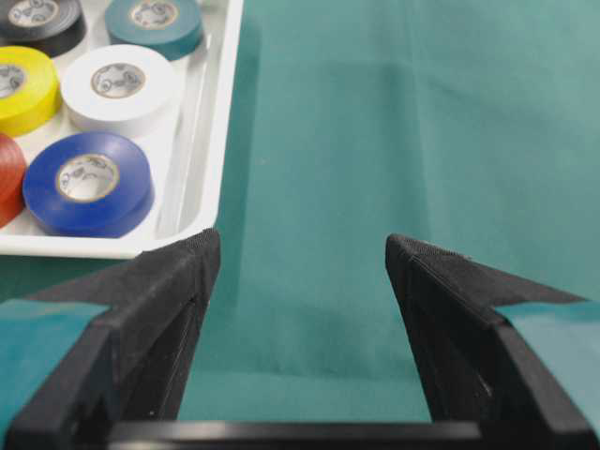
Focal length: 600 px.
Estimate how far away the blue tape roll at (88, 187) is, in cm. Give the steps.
True size ≈ 7.5 cm
Edge pixels: (23, 184), (152, 184)
Size in pixels = 152 - 23 = 129 px
Depth = focal length · true size / size in pixels = 600 · 7.5 / 129 = 34.9 cm
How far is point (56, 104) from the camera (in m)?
0.412
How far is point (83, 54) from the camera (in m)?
0.428
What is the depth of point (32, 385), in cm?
8.9
